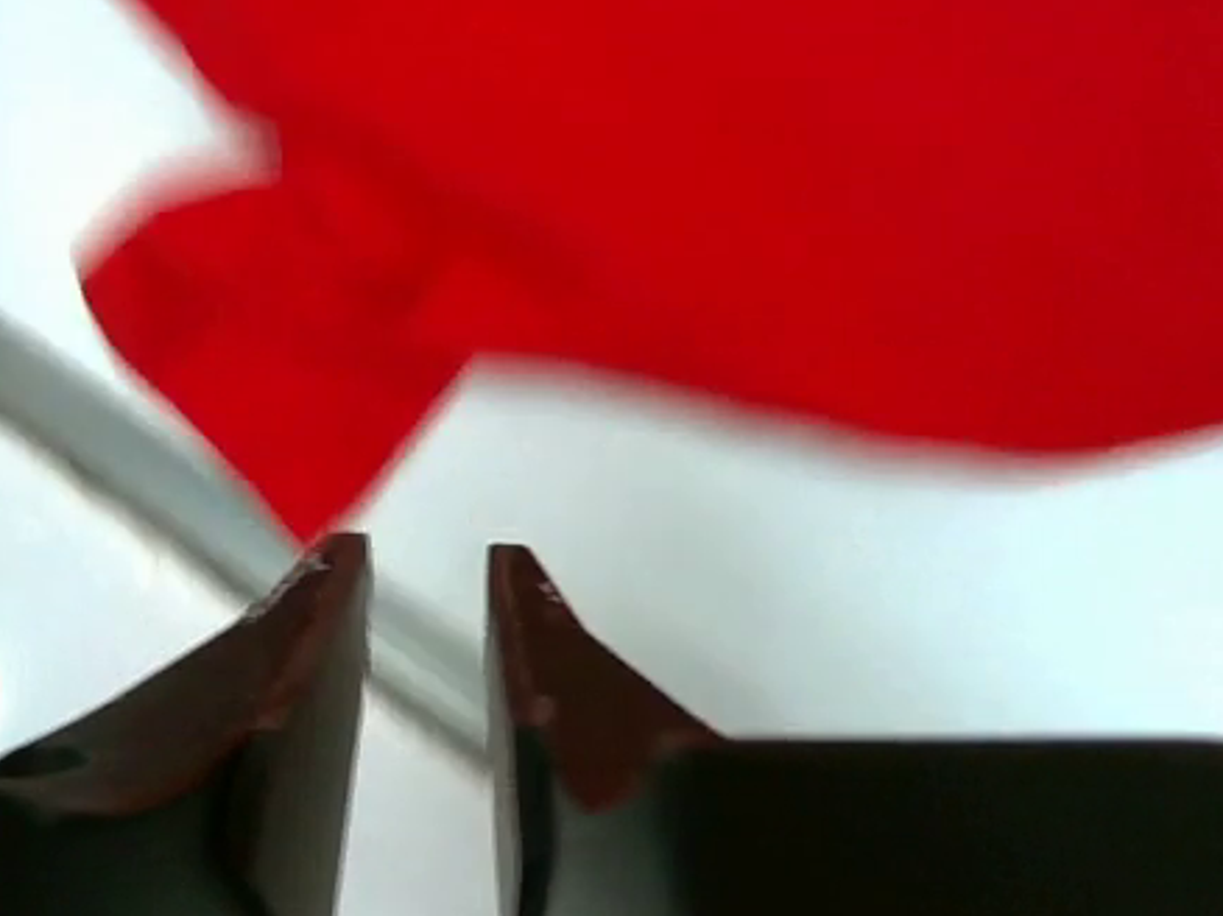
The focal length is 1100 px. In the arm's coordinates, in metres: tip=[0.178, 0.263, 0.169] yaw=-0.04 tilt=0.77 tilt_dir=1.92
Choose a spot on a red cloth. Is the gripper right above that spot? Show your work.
Red cloth: pixel (903, 101)
Going straight down, the gripper lands at: (657, 410)
Error right in the picture ≈ 0.058 m
Error up in the picture ≈ 0.080 m
Picture right, in the arm's axes = (cos(yaw), sin(yaw)) = (cos(-0.04), sin(-0.04)) = (0.999, -0.040)
Picture up, in the arm's axes = (-sin(yaw), cos(yaw)) = (0.040, 0.999)
Move = error right * picture right + error up * picture up = 0.058 * (0.999, -0.040) + 0.080 * (0.040, 0.999) = (0.061, 0.078) m
Target = tip + move = (0.178, 0.263) + (0.061, 0.078) = (0.239, 0.341) m
Length of the move = sqrt(0.061^2 + 0.078^2) = 0.099 m
Lined up (within 0.02 m)? 0.099 >= 0.02, so no
